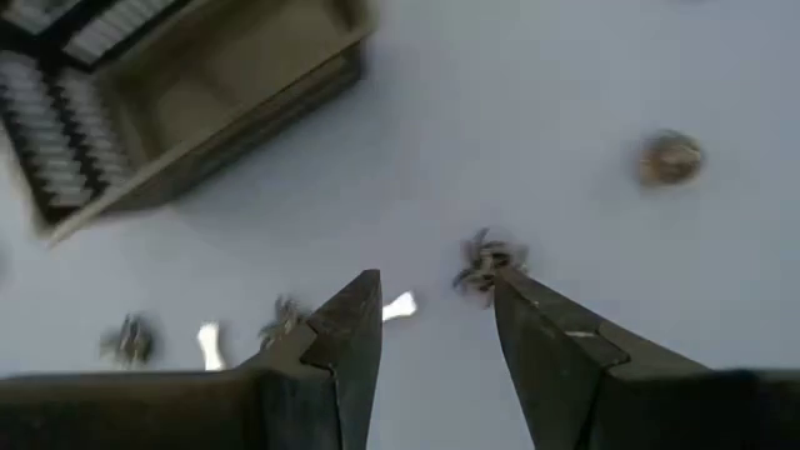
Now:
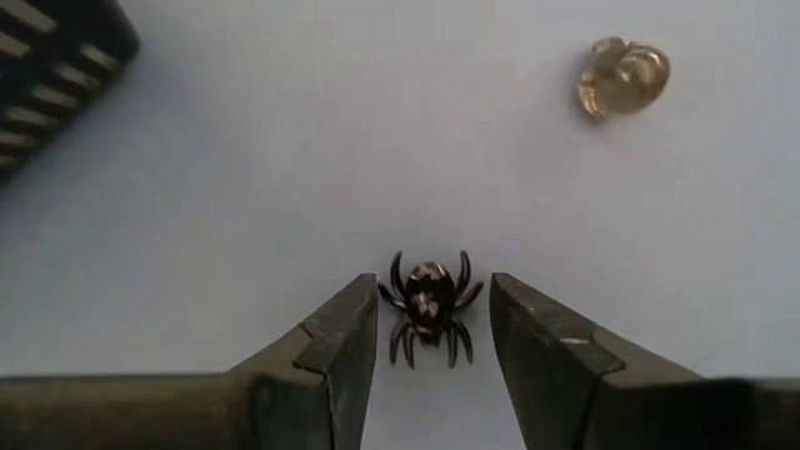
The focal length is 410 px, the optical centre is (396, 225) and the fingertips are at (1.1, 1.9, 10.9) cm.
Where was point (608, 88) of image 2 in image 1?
[655, 166]
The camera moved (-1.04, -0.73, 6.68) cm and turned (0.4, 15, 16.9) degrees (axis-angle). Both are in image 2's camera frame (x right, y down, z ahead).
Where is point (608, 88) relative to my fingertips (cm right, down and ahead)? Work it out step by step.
Match in image 1: (655, 166)
Lens distortion: small
Without the rotation = (655, 166) rotated by (-0.4, -15, -16.9) degrees = (501, 125)
Parallax in x = 501 - 608 = -107 px
Pixels from centre = 501 - 396 = 105 px
Depth = (focal length * move right - pixels from centre * move ahead) / parallax = (410 * (-1.04) - 105 * 6.68) / (-107) = (-426.4 - 701.4) / (-107) = -1127.8 / (-107) = 10.5 cm
Right of the camera = (x - centre x) * depth / focal length = (608 - 396) * 10.5 / 410 = 5.4 cm
Down from the camera = (y - centre y) * depth / focal length = (88 - 225) * 10.5 / 410 = -3.5 cm
Offset = (right, down, depth) - fingertips = (5.4, -3.5, 10.5) - (1.1, 1.9, 10.9) = (4.3, -5.4, -0.4) cm
Between the fingers? no
